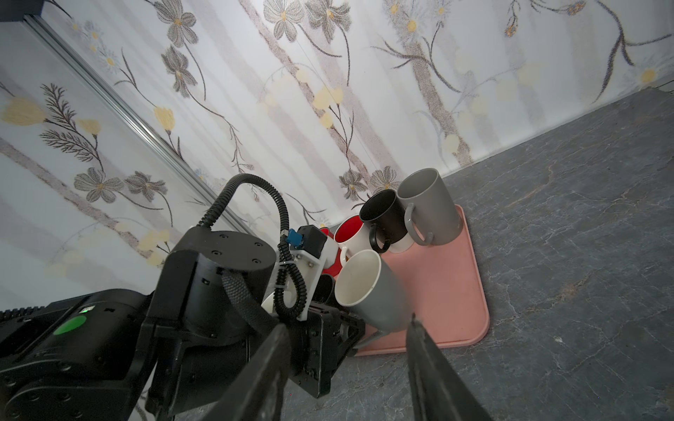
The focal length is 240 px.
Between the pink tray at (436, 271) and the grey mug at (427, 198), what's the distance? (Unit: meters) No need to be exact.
0.12
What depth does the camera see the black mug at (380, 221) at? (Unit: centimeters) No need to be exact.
45
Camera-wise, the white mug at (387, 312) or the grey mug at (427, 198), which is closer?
white mug
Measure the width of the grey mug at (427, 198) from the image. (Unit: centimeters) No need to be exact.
9
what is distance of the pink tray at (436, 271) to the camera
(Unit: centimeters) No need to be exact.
41
